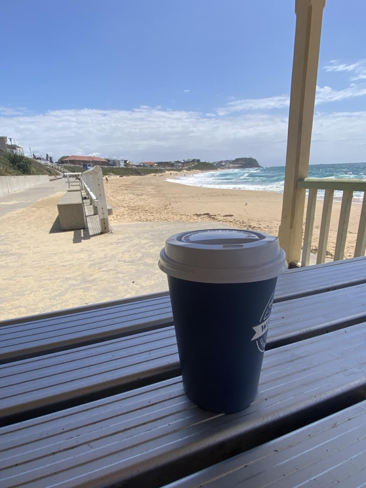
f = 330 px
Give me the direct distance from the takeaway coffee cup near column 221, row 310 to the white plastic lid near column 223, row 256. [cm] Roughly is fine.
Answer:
4 centimetres
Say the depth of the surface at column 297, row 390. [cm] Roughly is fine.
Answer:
26 centimetres
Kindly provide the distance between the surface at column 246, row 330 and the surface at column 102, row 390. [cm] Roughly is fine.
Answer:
13 centimetres
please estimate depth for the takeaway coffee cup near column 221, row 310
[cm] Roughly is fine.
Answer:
23 centimetres
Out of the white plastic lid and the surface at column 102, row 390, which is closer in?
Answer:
the white plastic lid
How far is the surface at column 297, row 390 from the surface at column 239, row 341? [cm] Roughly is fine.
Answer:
8 centimetres
